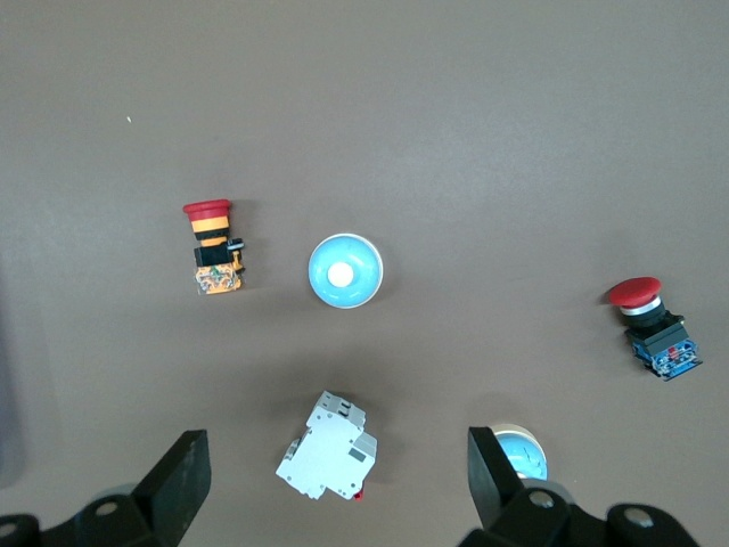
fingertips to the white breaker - 22.5cm
